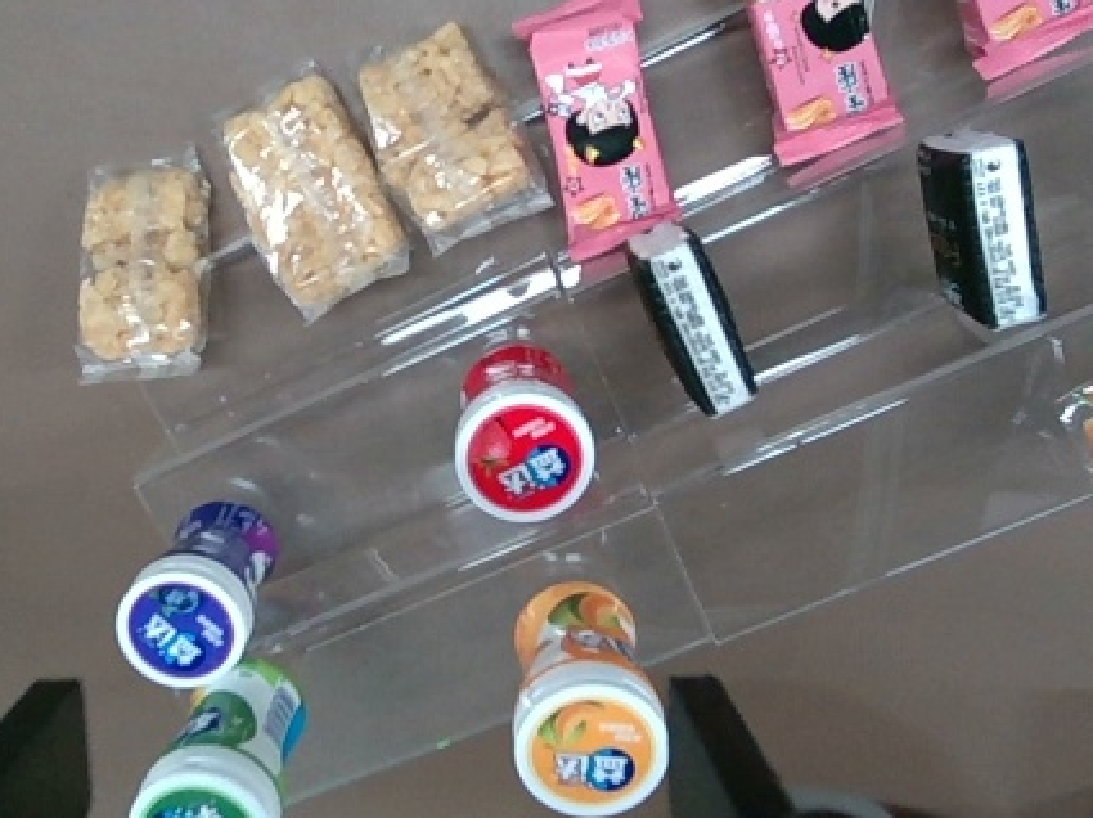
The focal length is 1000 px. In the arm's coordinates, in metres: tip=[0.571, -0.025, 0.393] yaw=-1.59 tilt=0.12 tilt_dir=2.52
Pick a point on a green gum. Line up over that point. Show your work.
Green gum: pixel (209, 811)
Spot straight below the gripper: (481, 282)
Gap right in the image: about -0.092 m
Gap up in the image: about -0.158 m
Image right, in the arm's axes = (cos(yaw), sin(yaw)) = (cos(-1.59), sin(-1.59)) = (-0.019, -1.000)
Image up, in the arm's axes = (-sin(yaw), cos(yaw)) = (1.000, -0.019)
Move = gap right * image right + gap up * image up = -0.092 * (-0.019, -1.000) + (-0.158) * (1.000, -0.019) = (-0.156, 0.095) m
Goal = tip + move = (0.571, -0.025) + (-0.156, 0.095) = (0.415, 0.070) m
Length of the move = sqrt((-0.156)^2 + 0.095^2) = 0.183 m
Lined up to begin with (within 0.02 m)? 0.183 >= 0.02, so no
